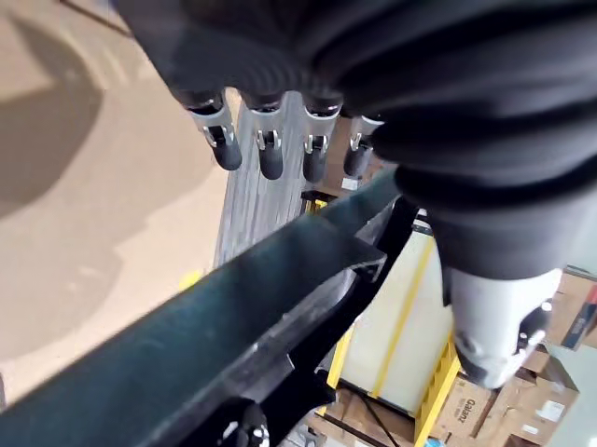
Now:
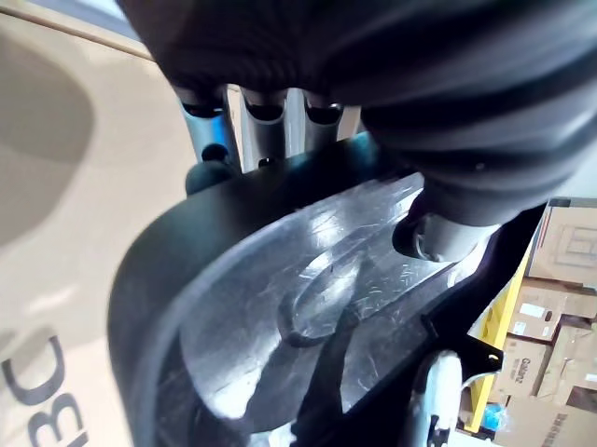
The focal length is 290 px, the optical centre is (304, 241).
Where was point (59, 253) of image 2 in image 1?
[16, 232]
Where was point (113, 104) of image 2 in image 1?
[106, 91]
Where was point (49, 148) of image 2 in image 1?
[29, 125]
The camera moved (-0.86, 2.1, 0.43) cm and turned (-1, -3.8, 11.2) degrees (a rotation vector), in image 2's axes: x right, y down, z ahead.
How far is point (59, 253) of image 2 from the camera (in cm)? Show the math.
Same point in image 1: (16, 232)
Lens distortion: small
Corrected for the turn = (16, 232) rotated by (1, 3.8, -11.2) degrees = (55, 279)
Parallax in y = 279 - 253 = 26 px
Pixels from centre = 279 - 241 = 38 px
Depth = (focal length * move down - pixels from centre * move ahead) / parallax = (290 * 2.1 - 38 * 0.43) / 26 = (609 - 16.34) / 26 = 592.66 / 26 = 22.8 cm
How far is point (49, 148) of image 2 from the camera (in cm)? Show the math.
Same point in image 1: (29, 125)
Lens distortion: small
Corrected for the turn = (29, 125) rotated by (1, 3.8, -11.2) degrees = (46, 177)
Parallax in y = 177 - 148 = 29 px
Pixels from centre = 177 - 241 = -64 px
Depth = (focal length * move down - pixels from centre * move ahead) / parallax = (290 * 2.1 - (-64) * 0.43) / 29 = (609 - (-27.52)) / 29 = 636.52 / 29 = 21.9 cm
